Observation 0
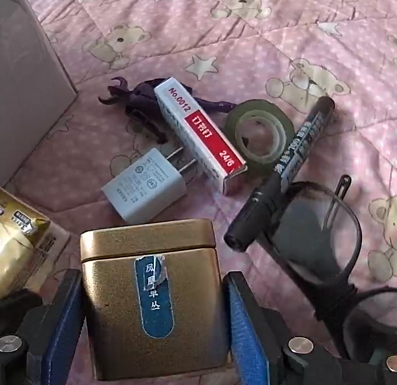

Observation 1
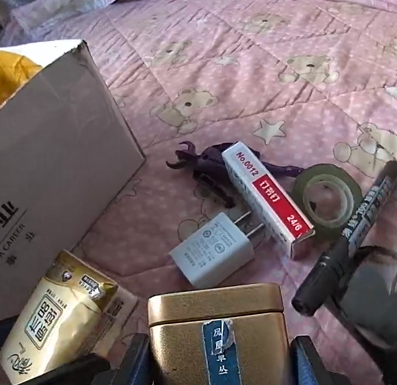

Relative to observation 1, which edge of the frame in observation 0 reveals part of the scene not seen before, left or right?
Right.
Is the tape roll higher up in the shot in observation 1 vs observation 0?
No.
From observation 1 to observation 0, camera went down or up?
Down.
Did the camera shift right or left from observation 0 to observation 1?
Left.
